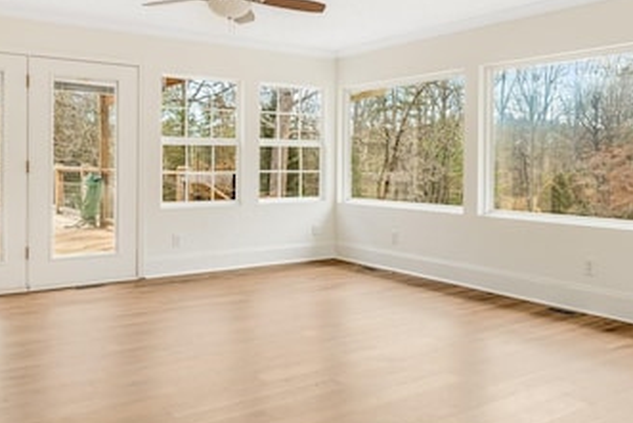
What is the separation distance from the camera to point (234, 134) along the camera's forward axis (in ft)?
22.3

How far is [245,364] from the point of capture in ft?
12.0

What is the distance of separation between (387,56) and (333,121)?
111 centimetres

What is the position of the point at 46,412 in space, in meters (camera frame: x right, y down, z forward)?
(-1.21, 0.91, 3.07)

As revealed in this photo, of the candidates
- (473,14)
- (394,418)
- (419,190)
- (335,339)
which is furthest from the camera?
(419,190)

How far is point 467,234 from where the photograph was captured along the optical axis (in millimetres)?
5651

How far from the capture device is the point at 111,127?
6.11m

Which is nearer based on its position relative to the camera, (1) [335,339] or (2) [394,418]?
(2) [394,418]

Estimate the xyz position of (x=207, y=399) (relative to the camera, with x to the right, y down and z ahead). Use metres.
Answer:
(-0.51, 0.90, 3.15)

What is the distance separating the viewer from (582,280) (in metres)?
4.62

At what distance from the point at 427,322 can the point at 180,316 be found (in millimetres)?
1812

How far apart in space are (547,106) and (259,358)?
10.4 ft

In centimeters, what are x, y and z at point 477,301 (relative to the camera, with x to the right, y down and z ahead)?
(134, 74, 507)

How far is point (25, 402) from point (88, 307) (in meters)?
1.98

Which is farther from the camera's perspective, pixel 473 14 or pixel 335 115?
pixel 335 115

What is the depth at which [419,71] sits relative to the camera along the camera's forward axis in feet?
20.2

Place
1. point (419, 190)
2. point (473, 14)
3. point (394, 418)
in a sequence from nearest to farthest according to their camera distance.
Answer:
point (394, 418), point (473, 14), point (419, 190)

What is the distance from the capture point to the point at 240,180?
6.79m

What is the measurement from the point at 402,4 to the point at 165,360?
10.7 ft

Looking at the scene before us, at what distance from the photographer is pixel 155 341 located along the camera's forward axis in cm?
415

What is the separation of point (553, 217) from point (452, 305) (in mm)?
1120

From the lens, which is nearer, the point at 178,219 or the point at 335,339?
the point at 335,339

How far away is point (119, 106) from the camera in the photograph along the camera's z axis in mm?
6103
